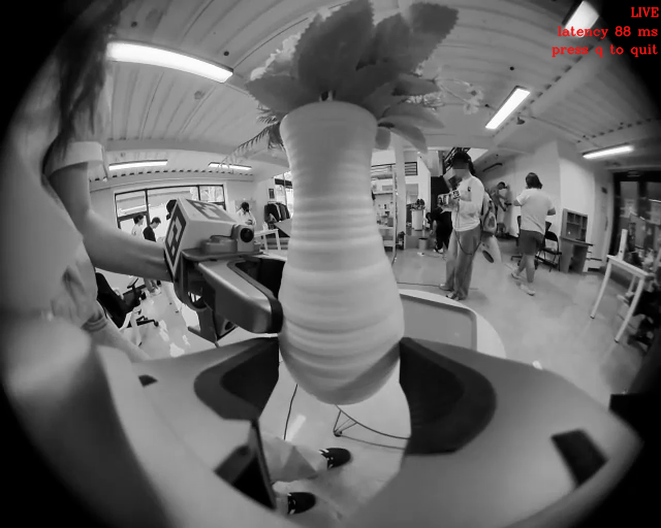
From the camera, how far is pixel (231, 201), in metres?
Around 4.54 m.

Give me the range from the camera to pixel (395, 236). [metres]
The depth is 3.62 m.

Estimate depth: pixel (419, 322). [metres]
0.39 m.

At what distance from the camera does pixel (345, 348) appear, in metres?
Depth: 0.07 m.

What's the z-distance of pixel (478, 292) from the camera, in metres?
1.57 m from the camera.

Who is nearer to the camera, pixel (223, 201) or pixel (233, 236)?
Pixel (233, 236) sits closer.

